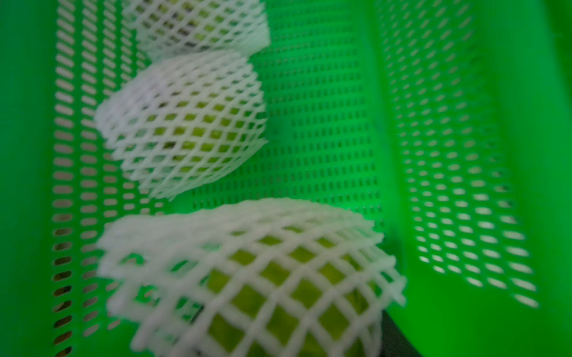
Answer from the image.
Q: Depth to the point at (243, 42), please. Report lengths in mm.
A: ~155mm
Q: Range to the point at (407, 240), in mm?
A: ~170mm
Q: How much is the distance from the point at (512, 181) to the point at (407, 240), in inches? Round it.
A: ~3in
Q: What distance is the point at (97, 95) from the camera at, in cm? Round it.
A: ~13cm
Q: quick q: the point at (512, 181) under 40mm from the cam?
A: no
